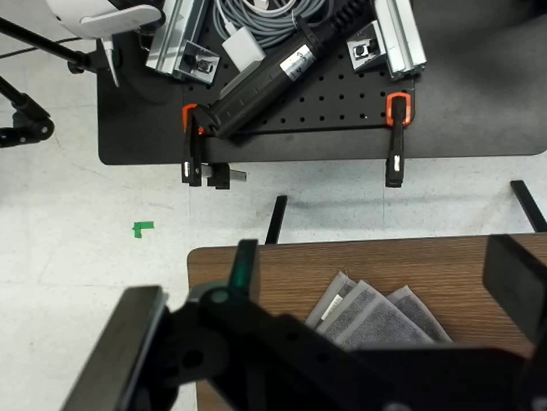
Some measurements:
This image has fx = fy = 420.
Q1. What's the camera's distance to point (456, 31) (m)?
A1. approximately 0.503 m

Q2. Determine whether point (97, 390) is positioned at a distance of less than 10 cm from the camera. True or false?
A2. true

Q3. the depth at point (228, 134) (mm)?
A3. approximately 554 mm

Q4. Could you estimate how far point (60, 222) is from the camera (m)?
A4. approximately 1.565 m

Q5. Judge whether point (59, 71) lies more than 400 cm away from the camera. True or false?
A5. false

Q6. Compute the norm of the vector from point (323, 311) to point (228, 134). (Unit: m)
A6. approximately 0.262 m

